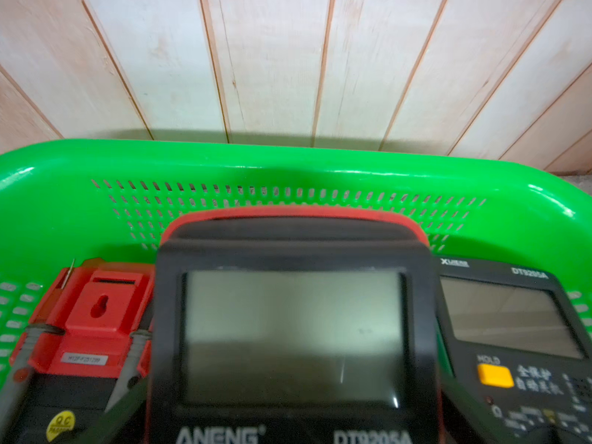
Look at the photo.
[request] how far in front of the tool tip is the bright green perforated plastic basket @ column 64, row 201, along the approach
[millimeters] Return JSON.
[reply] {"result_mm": 75}
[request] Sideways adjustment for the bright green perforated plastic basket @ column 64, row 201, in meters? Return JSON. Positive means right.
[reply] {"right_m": -0.136}
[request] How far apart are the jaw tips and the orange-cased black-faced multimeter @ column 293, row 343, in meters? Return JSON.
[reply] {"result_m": 0.041}
